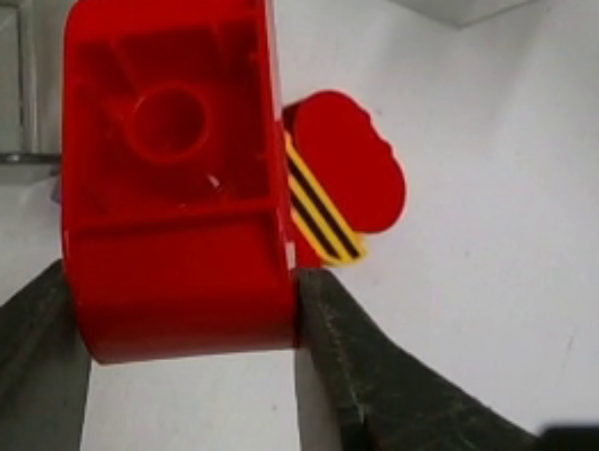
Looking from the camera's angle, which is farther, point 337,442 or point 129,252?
point 129,252

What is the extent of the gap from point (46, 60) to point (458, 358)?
23.1cm

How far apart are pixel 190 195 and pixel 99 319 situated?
22 millimetres

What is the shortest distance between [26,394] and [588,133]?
44.8 cm

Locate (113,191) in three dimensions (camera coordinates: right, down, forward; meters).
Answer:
(-0.028, -0.005, 0.133)

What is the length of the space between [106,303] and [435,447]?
63 millimetres

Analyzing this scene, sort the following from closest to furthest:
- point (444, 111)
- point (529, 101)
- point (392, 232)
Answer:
point (392, 232), point (444, 111), point (529, 101)

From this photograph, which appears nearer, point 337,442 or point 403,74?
point 337,442

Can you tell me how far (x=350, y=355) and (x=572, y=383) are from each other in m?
0.395

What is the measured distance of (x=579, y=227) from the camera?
486 millimetres

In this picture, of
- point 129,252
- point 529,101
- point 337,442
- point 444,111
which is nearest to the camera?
point 337,442

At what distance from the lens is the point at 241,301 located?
0.126 meters

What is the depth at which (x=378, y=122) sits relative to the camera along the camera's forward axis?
41.5 centimetres

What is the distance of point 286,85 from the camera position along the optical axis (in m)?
0.388

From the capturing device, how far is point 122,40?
136 mm

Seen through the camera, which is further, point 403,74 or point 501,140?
point 501,140

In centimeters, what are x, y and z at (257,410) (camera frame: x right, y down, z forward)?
(-1.7, 7.4, 36.1)

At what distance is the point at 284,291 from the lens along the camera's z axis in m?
0.127

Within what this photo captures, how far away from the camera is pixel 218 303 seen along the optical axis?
126 mm

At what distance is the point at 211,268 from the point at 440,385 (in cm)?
4.2

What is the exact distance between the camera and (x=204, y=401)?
13.73 inches

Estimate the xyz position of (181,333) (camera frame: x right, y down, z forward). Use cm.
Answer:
(-1.7, 1.5, 12.9)

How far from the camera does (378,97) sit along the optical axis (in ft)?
1.368
